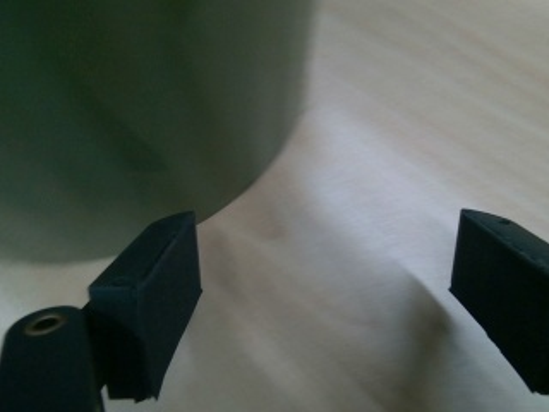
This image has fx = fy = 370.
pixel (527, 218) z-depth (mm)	119
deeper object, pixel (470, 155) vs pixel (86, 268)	pixel (470, 155)
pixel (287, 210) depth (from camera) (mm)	126
